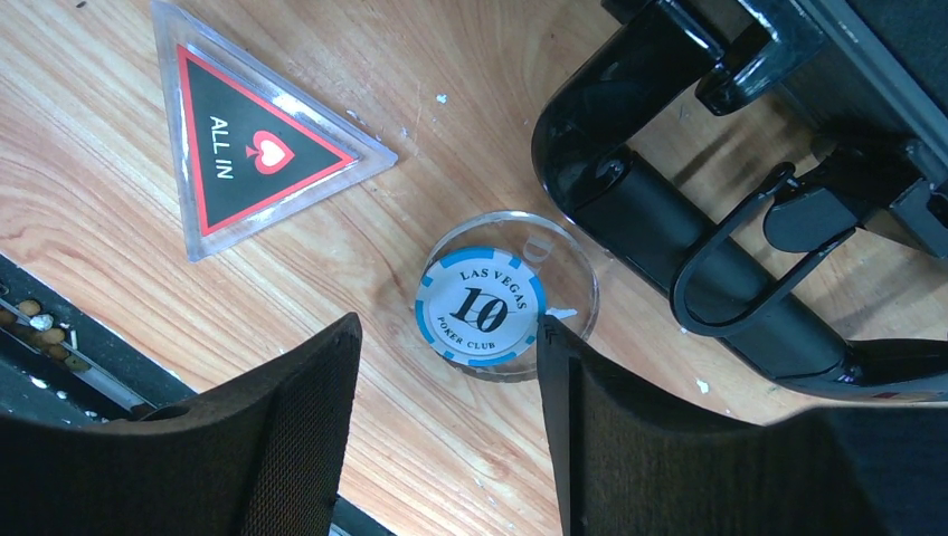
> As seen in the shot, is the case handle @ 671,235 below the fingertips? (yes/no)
No
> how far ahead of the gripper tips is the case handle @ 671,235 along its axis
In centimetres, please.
0.6
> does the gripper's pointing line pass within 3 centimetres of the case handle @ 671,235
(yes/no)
No
